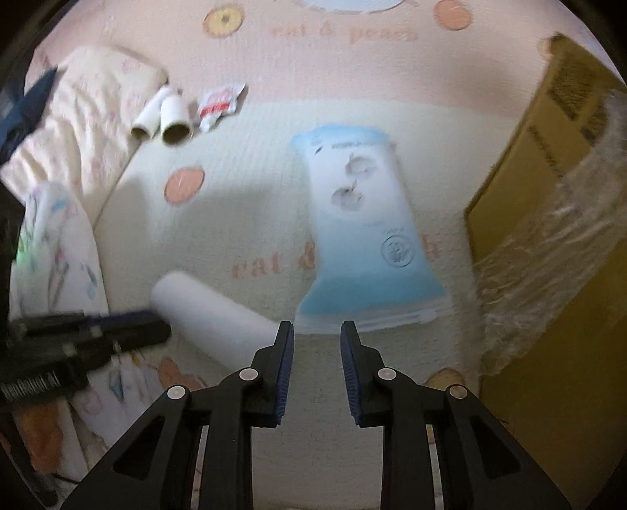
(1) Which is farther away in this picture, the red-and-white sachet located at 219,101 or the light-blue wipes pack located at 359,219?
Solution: The red-and-white sachet
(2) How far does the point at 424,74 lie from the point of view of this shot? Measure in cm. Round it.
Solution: About 25cm
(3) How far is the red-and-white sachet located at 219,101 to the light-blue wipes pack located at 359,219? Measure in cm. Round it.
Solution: About 28cm
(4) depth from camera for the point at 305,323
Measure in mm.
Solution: About 149mm
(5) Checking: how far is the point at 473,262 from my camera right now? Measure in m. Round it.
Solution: About 0.16m
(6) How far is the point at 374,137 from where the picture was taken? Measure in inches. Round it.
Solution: About 7in
